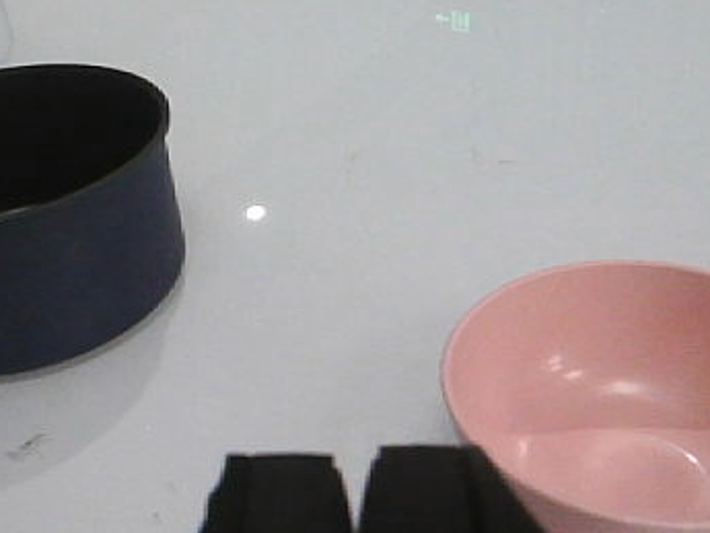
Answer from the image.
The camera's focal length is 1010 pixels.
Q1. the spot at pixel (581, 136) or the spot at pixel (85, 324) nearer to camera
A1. spot at pixel (85, 324)

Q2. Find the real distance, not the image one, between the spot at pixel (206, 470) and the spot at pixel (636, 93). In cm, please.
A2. 41.4

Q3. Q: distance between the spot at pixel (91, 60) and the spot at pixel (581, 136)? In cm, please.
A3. 38.1

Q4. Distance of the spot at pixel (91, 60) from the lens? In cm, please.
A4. 77.4

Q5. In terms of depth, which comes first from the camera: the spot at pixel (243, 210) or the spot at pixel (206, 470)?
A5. spot at pixel (206, 470)

